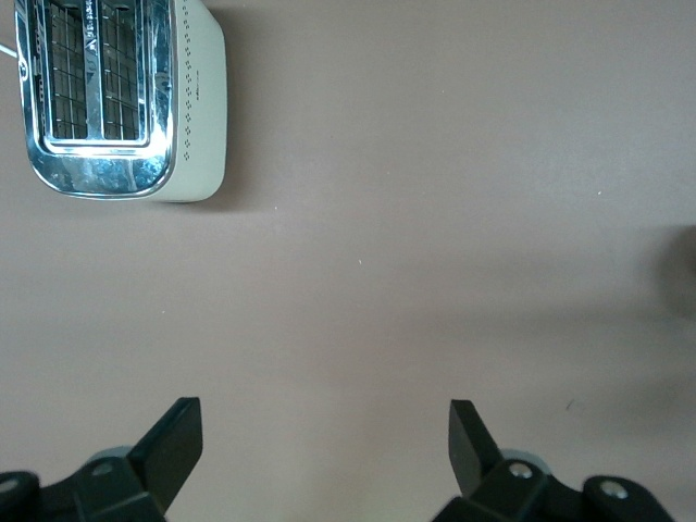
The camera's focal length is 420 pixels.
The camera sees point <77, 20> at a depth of eighteen inches.
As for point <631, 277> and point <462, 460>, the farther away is point <631, 277>.
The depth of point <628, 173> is twenty-two inches.
